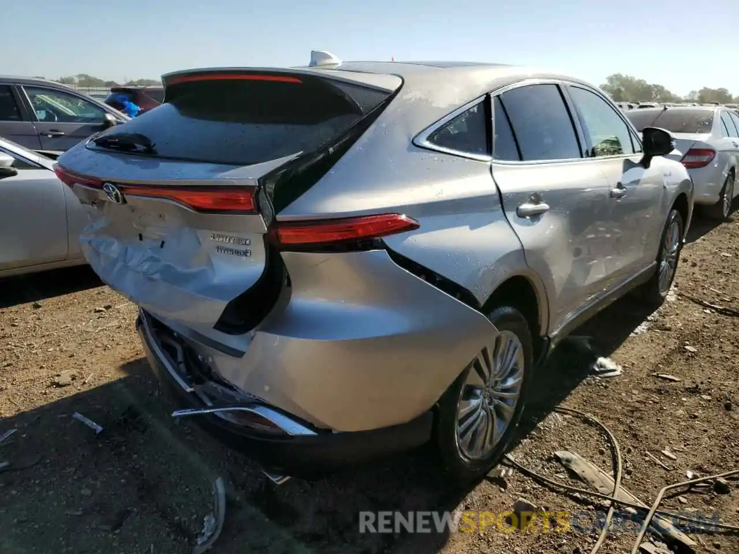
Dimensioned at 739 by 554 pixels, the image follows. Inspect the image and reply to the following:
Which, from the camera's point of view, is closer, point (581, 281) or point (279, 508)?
point (279, 508)

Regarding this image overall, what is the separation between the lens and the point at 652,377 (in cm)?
388

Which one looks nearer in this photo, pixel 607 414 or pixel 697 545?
pixel 697 545

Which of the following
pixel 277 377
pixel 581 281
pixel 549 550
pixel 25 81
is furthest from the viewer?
pixel 25 81

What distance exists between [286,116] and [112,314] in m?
2.94

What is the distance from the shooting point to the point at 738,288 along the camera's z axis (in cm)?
564

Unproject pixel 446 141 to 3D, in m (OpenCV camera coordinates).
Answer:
(0.30, -0.54, 2.42)

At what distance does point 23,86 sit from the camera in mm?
7656

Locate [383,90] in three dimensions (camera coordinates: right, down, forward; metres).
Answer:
(0.05, -0.71, 2.32)

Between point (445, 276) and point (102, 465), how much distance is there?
187 centimetres

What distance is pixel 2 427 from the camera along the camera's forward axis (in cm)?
312

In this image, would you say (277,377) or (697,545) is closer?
(277,377)

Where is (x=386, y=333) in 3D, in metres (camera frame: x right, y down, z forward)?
(0.06, 0.19, 1.99)

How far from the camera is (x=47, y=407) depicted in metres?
3.29

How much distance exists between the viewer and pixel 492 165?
8.52 feet

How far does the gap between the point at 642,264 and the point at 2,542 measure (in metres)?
4.01

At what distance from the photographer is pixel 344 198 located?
1975mm

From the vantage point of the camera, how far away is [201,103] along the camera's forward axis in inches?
105

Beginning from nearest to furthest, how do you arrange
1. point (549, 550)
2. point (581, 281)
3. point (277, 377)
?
point (277, 377) → point (549, 550) → point (581, 281)

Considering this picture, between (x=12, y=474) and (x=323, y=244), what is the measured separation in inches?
77.2

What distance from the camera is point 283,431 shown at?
207cm

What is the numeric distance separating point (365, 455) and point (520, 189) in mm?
1315

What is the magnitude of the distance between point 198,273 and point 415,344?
0.82m
